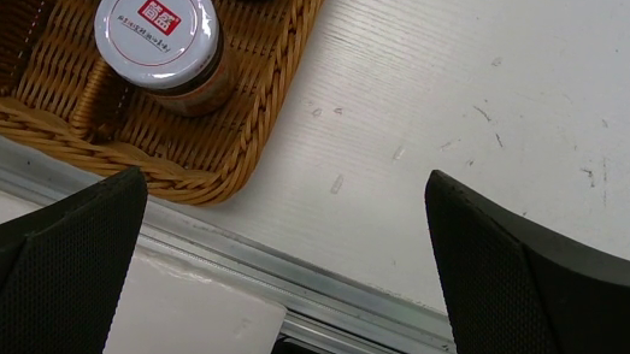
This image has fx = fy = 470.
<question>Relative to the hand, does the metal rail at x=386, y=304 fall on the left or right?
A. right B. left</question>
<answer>A</answer>
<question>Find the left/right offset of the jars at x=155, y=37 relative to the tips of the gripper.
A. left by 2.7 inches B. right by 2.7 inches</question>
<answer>A</answer>
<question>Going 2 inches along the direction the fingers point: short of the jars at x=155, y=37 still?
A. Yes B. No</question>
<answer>A</answer>
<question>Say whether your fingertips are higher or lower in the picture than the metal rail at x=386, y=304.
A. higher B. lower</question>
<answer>A</answer>
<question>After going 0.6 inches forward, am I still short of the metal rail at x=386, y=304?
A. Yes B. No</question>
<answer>A</answer>
